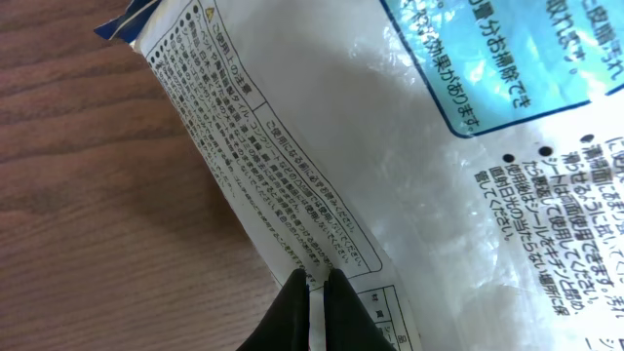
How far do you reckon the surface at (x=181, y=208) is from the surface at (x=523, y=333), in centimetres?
11.8 centimetres.
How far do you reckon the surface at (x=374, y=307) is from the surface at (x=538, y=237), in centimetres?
4.4 centimetres.
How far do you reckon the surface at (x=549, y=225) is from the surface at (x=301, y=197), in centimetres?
5.7 centimetres.
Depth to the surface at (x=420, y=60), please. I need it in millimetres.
65 millimetres.
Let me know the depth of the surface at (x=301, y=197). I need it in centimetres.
8.7 centimetres.
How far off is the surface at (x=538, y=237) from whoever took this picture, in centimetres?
6.8 centimetres.
